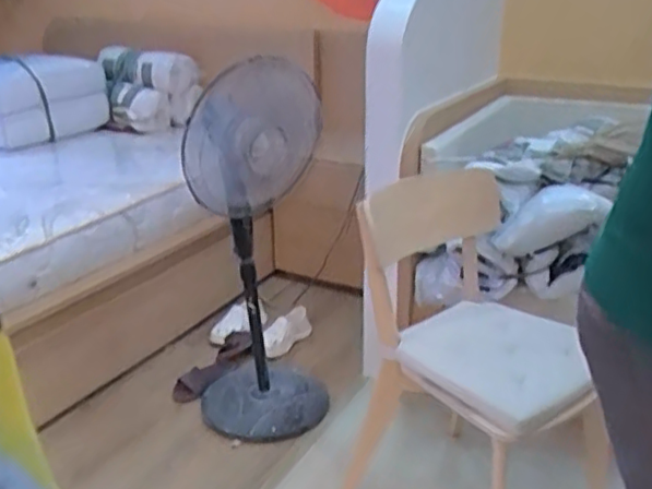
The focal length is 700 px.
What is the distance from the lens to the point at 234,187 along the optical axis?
171.8cm

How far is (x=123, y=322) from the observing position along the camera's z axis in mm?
2216

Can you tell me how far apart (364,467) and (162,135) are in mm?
1548

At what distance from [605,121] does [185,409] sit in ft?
5.081

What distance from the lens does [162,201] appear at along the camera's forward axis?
2.179 metres

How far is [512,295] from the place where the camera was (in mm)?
1815

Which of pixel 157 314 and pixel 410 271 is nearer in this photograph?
pixel 410 271

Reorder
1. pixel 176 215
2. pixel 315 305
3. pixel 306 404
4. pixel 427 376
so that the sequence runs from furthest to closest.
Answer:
pixel 315 305 → pixel 176 215 → pixel 306 404 → pixel 427 376

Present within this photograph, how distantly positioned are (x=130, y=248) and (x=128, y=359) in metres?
0.350

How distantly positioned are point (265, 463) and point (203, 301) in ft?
1.856

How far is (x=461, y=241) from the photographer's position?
1.708 m

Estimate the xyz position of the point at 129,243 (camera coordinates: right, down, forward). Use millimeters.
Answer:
(-618, -2, 2208)

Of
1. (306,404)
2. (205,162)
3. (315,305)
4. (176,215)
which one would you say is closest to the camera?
(205,162)

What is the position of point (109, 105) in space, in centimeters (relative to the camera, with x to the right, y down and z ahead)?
(-86.5, -55.7, 281.1)

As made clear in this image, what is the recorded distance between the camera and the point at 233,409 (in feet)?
6.475

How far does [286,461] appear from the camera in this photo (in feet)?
5.891

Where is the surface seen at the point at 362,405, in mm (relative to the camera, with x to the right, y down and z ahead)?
(94, 422, 1827)

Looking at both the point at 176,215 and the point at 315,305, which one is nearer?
the point at 176,215

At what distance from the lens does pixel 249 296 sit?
6.352 feet

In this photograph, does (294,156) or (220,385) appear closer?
(294,156)

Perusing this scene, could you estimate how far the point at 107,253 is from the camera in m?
2.114

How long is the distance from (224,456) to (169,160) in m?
1.243

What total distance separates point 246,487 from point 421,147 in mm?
1001
